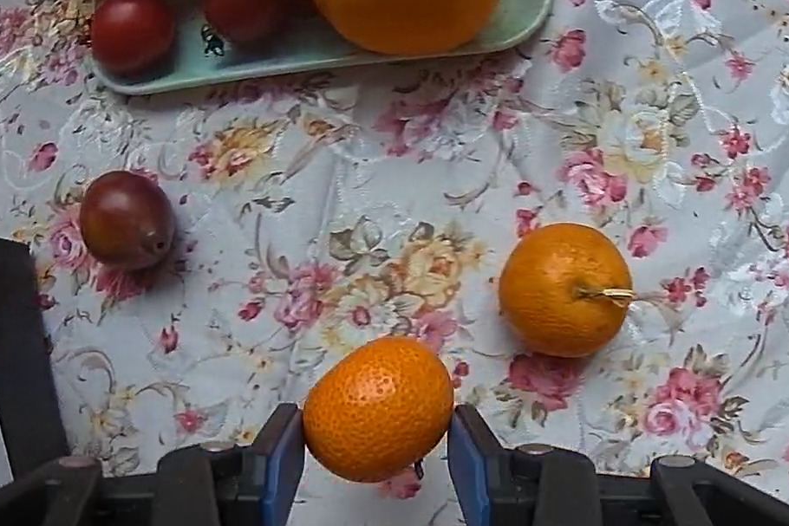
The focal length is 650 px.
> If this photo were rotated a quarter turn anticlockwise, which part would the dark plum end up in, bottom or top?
Bottom
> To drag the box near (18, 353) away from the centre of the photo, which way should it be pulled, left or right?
Left
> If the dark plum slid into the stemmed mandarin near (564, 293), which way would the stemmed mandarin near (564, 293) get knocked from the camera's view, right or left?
Right
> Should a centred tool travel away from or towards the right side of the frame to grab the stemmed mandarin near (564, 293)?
Towards
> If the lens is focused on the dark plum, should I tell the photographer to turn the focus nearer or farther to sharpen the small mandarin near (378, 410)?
Nearer
